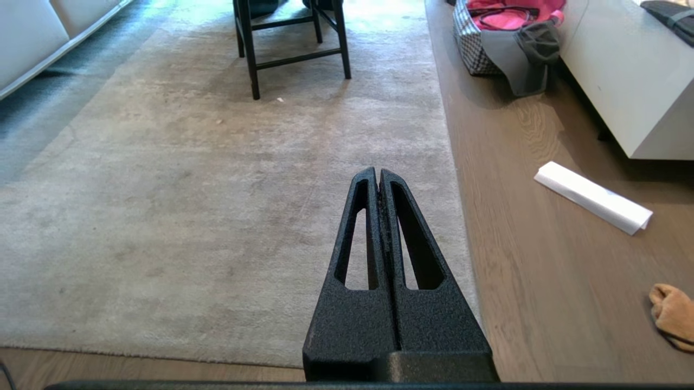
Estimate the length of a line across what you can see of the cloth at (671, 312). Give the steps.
True size ≈ 12.3 cm
Edges: (671, 286), (671, 343)
Size in pixels = 343 - 286 = 57 px
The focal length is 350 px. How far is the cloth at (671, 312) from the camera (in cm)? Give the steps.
Depth = focal length · true size / size in pixels = 350 · 12.3 / 57 = 75.5 cm
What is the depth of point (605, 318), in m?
0.805
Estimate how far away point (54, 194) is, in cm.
108.1
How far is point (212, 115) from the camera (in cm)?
132.8
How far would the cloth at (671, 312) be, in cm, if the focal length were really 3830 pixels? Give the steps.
Depth = focal length · true size / size in pixels = 3830 · 12.3 / 57 = 826.5 cm
